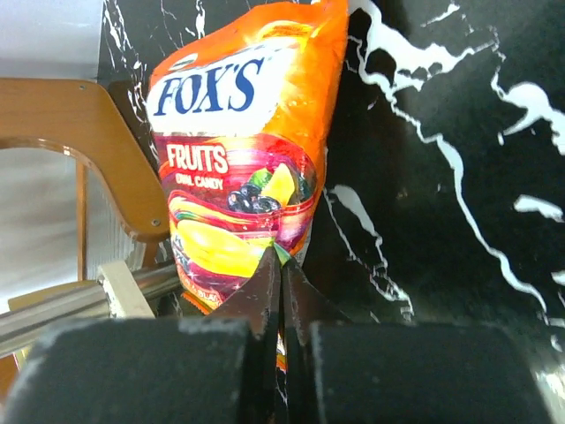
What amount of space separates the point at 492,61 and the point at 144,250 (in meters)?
0.246

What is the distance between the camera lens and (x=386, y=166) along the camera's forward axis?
129 millimetres

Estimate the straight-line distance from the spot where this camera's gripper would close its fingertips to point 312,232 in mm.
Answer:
25

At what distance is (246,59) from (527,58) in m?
0.089

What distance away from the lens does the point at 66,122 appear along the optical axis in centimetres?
28.4

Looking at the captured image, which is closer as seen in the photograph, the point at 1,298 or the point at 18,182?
the point at 18,182

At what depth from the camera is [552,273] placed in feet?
0.321

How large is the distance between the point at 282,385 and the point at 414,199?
0.077m

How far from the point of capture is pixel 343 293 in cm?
16.0

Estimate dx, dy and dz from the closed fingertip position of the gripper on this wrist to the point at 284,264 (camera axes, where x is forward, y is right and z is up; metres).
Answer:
(-0.022, 0.001, 0.002)

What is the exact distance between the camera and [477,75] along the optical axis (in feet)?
0.330

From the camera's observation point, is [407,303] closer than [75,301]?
Yes

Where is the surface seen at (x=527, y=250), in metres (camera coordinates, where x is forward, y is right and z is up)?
(0.101, 0.071, -0.010)

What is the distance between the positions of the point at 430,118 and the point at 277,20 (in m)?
0.063

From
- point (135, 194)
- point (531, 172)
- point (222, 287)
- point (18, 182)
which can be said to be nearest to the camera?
point (531, 172)

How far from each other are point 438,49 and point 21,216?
524 millimetres

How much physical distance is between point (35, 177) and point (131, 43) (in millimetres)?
244

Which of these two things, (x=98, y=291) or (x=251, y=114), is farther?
(x=98, y=291)

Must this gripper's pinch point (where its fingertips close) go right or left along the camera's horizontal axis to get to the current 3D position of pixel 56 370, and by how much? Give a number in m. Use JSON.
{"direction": "left", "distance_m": 0.019}

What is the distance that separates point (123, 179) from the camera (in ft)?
0.889

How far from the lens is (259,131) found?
12.5 centimetres

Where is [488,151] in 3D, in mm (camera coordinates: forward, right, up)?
(103, 61, 19)

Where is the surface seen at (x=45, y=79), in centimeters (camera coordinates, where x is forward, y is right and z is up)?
(30.7, -21.6, 12.3)

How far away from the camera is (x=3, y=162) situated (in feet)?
1.197

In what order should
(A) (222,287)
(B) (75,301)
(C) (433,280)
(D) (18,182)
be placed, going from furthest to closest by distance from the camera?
(D) (18,182) → (B) (75,301) → (A) (222,287) → (C) (433,280)

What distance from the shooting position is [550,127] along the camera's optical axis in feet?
0.298

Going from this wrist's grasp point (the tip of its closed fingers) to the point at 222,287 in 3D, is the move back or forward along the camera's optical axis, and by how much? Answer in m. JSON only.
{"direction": "forward", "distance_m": 0.019}
